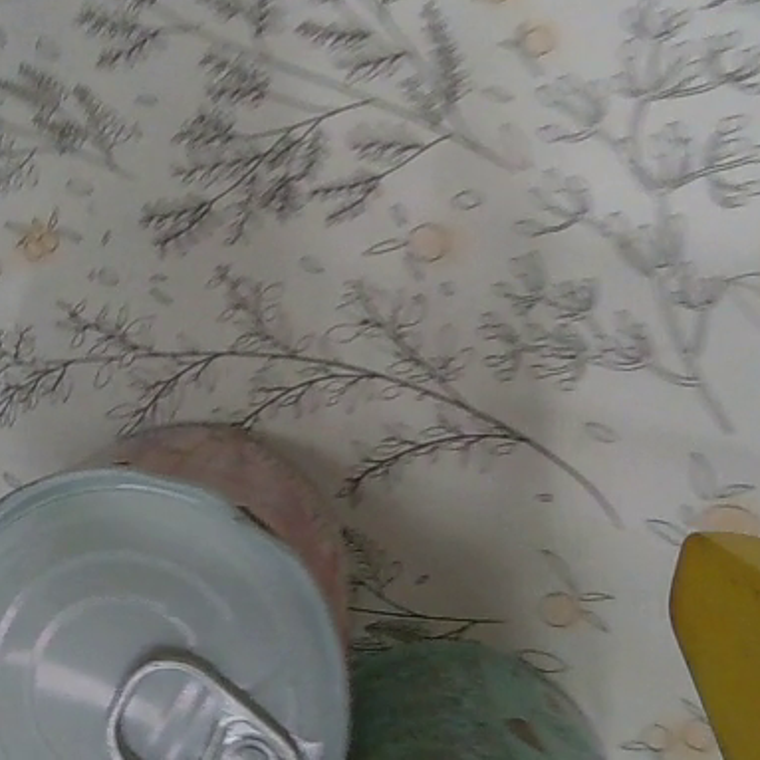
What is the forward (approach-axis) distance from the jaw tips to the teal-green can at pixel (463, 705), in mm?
Around 29mm to go.
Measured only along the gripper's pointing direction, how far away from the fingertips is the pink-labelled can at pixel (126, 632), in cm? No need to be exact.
Roughly 2cm ahead of the tips.
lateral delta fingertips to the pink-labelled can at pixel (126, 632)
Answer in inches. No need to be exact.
1in to the left.
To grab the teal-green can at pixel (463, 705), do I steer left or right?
Hmm, right.
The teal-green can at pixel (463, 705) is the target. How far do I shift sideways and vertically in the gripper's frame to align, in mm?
You'd move 34mm to the right and 64mm down.
